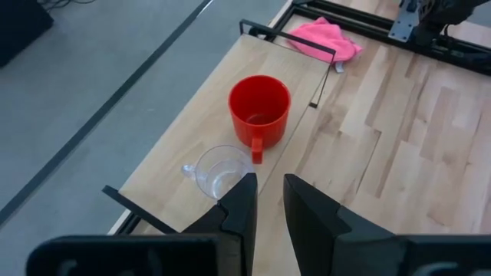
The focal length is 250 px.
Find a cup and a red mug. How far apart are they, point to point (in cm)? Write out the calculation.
Cup: pixel (224, 165), depth ≈ 38.9 cm
Red mug: pixel (259, 94), depth ≈ 38.6 cm
Difference in the image plane ≈ 12.3 cm
Depth difference = 38.9 - 38.6 = 0.3 cm
Total distance = sqrt(difference in the image plane^2 + depth difference^2) = sqrt(12.3^2 + 0.3^2) = 12.3 cm
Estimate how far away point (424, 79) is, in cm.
63.2
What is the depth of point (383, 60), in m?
0.668
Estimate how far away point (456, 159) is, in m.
0.531
